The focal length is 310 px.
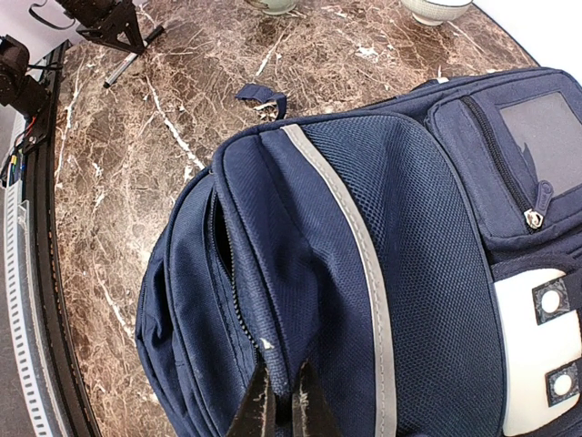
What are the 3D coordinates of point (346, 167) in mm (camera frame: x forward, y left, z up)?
(140, -29, 24)

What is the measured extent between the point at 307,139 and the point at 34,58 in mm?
776

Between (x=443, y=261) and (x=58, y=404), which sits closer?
(x=443, y=261)

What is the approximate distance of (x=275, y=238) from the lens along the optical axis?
0.103 m

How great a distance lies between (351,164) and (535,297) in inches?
5.67

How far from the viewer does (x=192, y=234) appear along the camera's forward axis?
0.183 metres

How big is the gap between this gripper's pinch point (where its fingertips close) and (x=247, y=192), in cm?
6.4

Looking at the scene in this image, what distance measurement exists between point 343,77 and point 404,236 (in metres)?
0.252

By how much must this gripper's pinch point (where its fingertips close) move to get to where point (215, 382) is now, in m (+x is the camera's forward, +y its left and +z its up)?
(0.079, 0.042, -0.049)

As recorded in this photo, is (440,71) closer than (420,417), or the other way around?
(420,417)

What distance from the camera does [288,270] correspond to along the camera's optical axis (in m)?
0.098

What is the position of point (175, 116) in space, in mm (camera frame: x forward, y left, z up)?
(356, 132, 126)

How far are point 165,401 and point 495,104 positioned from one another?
0.328 m

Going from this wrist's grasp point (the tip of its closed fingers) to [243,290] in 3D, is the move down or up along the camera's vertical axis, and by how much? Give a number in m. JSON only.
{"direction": "up", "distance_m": 0.031}

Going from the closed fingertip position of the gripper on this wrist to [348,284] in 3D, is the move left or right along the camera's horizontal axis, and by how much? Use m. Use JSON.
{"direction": "right", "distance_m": 0.023}

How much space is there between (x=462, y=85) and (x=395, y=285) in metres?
0.169

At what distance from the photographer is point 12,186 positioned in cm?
37.8

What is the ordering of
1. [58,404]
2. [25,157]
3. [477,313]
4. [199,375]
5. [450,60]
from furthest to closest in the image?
[25,157] → [450,60] → [58,404] → [199,375] → [477,313]

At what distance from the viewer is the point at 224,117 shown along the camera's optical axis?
0.343 meters

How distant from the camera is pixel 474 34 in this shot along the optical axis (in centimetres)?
33.8

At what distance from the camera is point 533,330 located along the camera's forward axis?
5.52 inches

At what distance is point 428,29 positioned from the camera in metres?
0.349

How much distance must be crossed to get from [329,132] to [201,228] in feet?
0.303

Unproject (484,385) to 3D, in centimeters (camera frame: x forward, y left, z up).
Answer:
(13.1, -11.1, -9.2)

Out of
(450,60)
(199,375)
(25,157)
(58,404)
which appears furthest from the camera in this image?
(25,157)

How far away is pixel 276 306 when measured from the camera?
0.273ft
